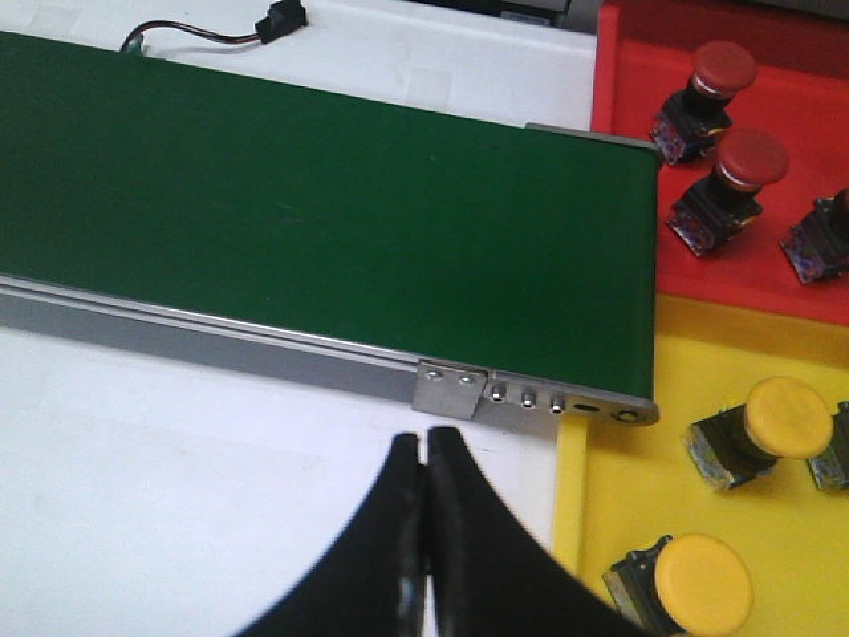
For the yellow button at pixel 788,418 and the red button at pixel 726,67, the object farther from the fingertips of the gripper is the red button.
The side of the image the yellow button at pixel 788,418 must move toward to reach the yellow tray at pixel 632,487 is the left.
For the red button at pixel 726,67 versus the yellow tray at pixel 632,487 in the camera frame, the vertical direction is up.
